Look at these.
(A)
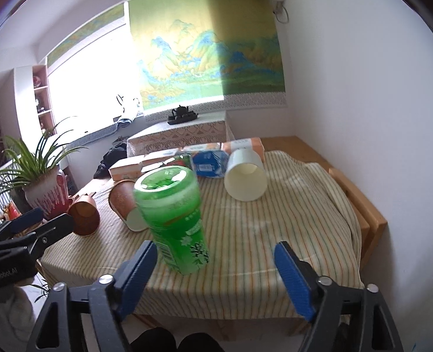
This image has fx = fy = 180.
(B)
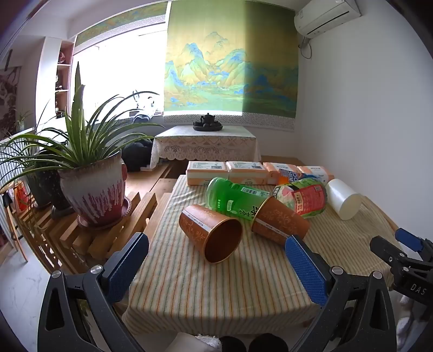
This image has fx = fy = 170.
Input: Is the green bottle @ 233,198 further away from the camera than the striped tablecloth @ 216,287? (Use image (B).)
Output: yes
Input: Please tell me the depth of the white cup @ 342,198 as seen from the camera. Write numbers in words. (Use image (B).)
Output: thirty centimetres
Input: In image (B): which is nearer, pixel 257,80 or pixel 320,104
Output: pixel 320,104
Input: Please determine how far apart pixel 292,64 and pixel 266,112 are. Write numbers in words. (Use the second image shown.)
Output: sixty-nine centimetres
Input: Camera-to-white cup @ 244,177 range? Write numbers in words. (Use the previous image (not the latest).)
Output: thirty centimetres
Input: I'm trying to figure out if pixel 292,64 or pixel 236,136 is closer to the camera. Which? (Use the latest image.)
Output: pixel 236,136
